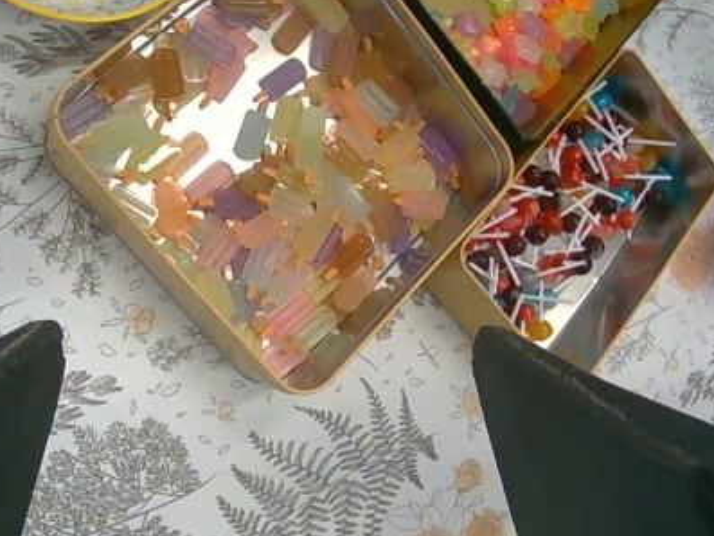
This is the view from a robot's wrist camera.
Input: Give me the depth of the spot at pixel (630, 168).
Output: 19.4 inches
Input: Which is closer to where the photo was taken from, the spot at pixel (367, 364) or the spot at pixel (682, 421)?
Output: the spot at pixel (682, 421)
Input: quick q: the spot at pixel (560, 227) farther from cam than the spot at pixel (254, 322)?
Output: yes
